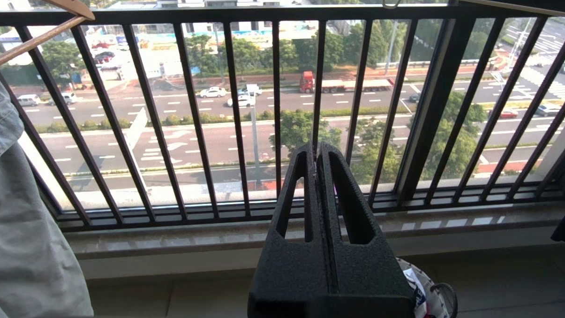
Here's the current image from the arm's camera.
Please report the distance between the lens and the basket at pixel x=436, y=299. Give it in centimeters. 95 centimeters, roughly.
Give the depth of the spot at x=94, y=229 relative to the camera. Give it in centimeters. The camera is 123 centimeters from the spot at x=94, y=229.
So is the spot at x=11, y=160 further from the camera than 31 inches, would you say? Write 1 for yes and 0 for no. 0
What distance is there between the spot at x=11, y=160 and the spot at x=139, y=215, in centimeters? Close to 70 centimeters.
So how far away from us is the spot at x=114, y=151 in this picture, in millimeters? The camera is 1063 millimeters from the spot at x=114, y=151.
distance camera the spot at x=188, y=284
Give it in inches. The camera is 52 inches from the spot at x=188, y=284.
